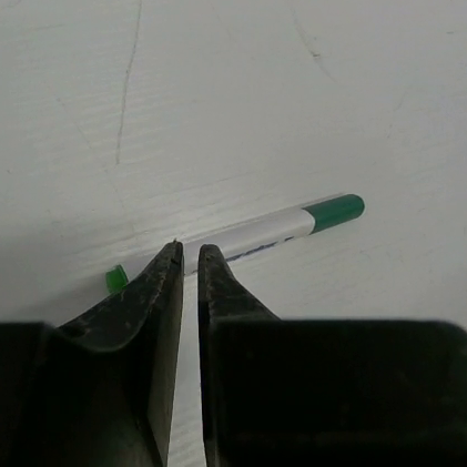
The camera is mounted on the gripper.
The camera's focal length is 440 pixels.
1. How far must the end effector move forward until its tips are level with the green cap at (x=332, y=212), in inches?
1.7 inches.
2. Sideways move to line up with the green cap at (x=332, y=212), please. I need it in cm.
6.2 centimetres to the right.
